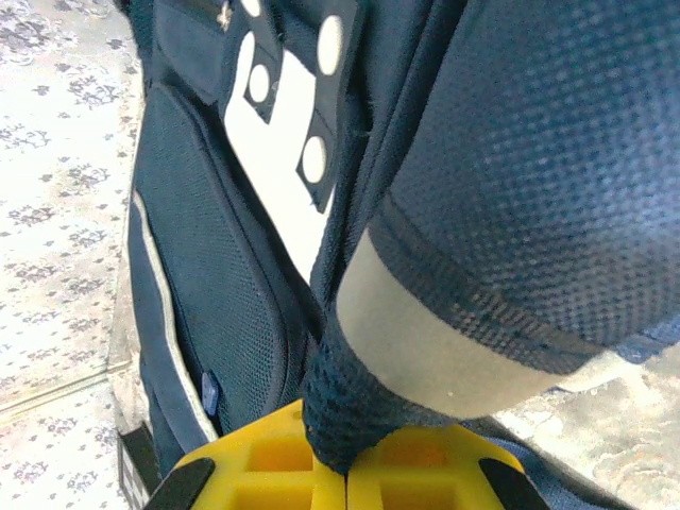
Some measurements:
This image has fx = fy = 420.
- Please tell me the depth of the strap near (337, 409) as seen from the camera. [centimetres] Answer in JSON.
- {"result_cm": 6}
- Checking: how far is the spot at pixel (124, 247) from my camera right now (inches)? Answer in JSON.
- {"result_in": 24}
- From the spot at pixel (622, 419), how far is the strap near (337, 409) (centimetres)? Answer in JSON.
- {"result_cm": 17}
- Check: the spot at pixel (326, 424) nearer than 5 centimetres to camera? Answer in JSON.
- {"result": false}
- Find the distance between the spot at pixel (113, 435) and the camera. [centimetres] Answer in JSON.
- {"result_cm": 84}
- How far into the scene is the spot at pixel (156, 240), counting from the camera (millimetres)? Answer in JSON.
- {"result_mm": 275}
